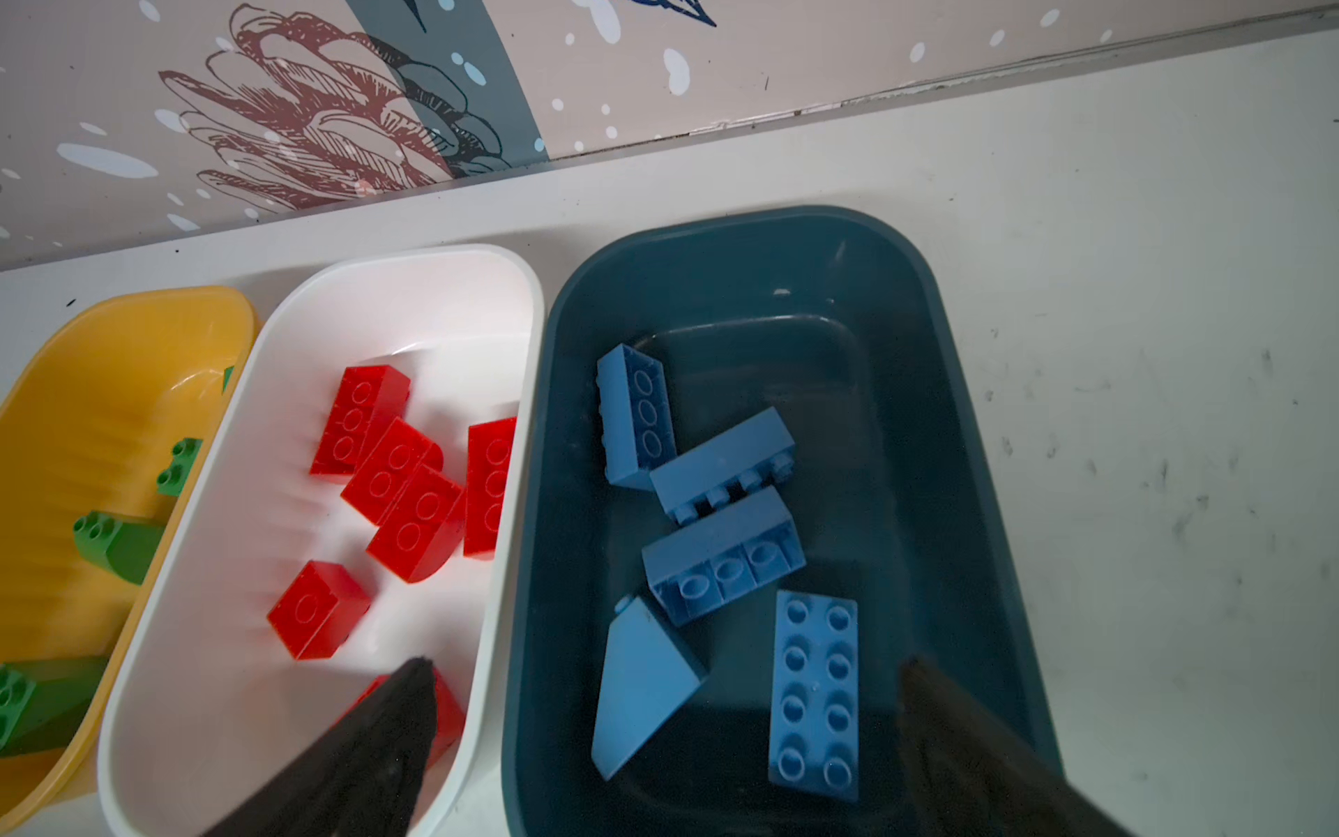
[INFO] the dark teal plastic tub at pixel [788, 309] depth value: 25.4 centimetres.
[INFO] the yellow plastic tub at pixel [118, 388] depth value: 30.9 centimetres.
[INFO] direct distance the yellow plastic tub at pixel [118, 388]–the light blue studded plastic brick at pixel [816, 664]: 45.1 centimetres.
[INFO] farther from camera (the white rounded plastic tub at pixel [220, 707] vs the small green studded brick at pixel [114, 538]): The small green studded brick.
